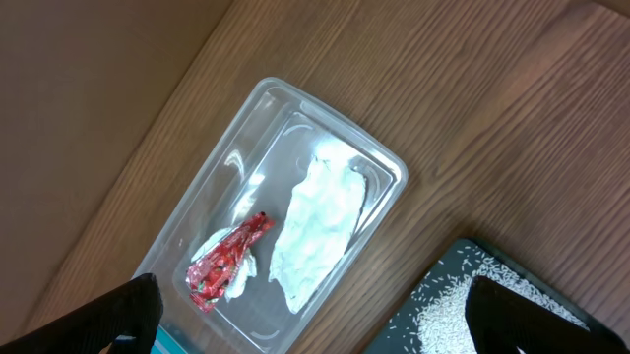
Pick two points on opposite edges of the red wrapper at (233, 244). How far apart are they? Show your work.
Physical size ≈ 13.3 cm
Edges: (192, 299), (259, 212)
Apparent size = √((259 − 192)² + (299 − 212)²) = 110 px
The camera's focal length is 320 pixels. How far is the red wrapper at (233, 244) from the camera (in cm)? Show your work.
Distance from the camera = focal length × physical size ÷ apparent size = 320 × 13.3 ÷ 110 = 38.7 cm
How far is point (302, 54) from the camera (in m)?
0.437
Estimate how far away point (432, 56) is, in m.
0.391
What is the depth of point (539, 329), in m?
0.066
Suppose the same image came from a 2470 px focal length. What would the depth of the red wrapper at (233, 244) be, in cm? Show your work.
Distance from the camera = focal length × physical size ÷ apparent size = 2470 × 13.3 ÷ 110 = 298.6 cm
